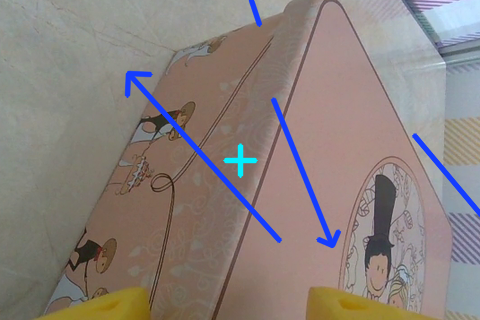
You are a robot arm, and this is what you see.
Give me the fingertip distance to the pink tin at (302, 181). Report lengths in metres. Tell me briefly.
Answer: Straight-line range from the fingertips to the pink tin at (302, 181): 0.046 m.
